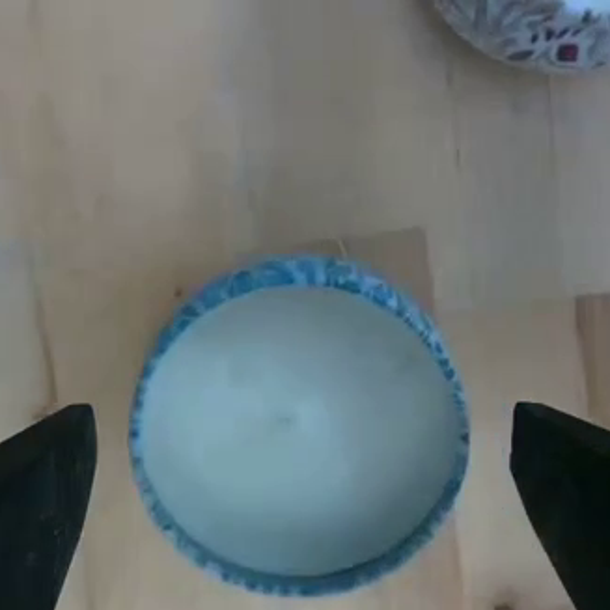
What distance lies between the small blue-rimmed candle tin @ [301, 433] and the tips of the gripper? approx. 0.3cm
